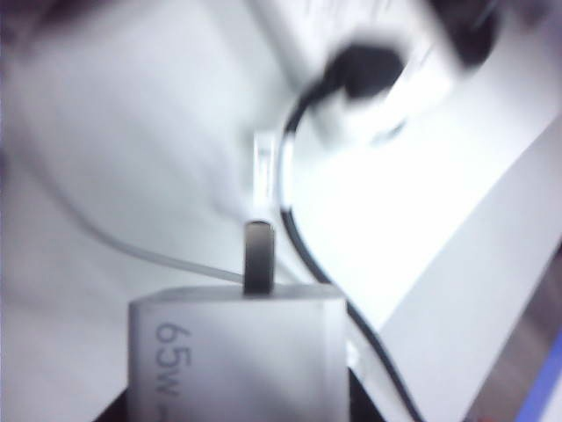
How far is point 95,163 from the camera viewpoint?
0.188 m

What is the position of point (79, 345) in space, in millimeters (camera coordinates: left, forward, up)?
(92, 177, -59)

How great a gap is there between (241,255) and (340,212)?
62 millimetres

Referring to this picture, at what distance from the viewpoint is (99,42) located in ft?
0.642

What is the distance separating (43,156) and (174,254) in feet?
0.239

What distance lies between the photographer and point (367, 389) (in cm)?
22.6

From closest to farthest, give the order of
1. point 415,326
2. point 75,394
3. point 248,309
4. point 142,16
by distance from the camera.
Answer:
point 248,309 < point 75,394 < point 142,16 < point 415,326

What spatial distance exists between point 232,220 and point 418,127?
13.3cm

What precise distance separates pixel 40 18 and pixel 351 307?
0.698ft

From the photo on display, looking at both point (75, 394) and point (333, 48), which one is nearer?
point (75, 394)

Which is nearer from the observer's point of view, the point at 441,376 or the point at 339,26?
the point at 339,26

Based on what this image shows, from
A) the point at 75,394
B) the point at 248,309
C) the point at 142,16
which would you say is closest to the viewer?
the point at 248,309

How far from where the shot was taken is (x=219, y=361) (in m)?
0.069

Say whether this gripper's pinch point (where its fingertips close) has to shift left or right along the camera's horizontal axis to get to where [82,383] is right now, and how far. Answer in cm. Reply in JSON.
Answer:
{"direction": "left", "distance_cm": 8.1}

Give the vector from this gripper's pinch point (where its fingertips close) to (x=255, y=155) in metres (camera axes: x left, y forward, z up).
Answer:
(0.006, 0.095, 0.065)

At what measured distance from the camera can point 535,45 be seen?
295mm

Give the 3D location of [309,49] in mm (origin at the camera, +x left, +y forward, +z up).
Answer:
(-11, 203, 83)

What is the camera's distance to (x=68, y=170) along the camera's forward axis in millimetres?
184

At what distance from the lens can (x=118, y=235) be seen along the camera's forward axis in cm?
18.7

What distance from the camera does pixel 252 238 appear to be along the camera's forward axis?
0.092 m

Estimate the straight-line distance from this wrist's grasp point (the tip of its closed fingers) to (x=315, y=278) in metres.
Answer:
0.124

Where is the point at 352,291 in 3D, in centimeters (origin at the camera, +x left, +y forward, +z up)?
(-3.6, 22.4, -4.5)

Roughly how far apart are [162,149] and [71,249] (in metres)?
0.061

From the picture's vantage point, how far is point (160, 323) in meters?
0.069

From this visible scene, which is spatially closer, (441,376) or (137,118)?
(137,118)

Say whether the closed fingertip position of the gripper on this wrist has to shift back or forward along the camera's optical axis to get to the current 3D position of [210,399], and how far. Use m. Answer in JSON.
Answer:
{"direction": "back", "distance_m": 0.026}

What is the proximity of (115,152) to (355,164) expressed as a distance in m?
0.128
